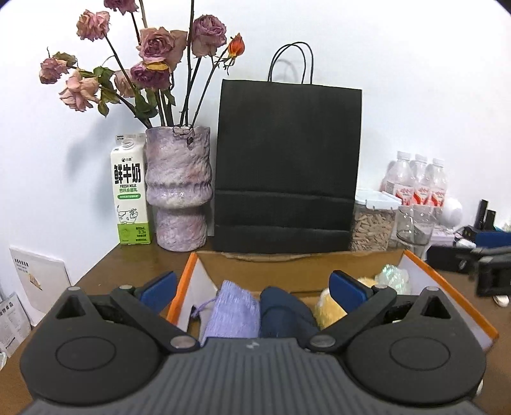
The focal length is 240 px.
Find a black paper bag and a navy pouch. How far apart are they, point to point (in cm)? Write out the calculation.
Black paper bag: at (287, 169), depth ≈ 41.1 cm
Navy pouch: at (284, 315), depth ≈ 21.6 cm
Difference in the image plane ≈ 18.0 cm
Depth difference = 41.1 - 21.6 = 19.5 cm
Straight-line distance = √(difference in the image plane² + depth difference²) = √(18.0² + 19.5²) = 26.5 cm
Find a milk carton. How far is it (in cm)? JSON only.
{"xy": [131, 194], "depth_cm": 44.4}
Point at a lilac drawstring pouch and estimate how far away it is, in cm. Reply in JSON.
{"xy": [231, 314], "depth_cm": 22.7}
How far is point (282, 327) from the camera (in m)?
0.192
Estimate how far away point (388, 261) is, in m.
0.333
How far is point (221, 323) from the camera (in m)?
0.213
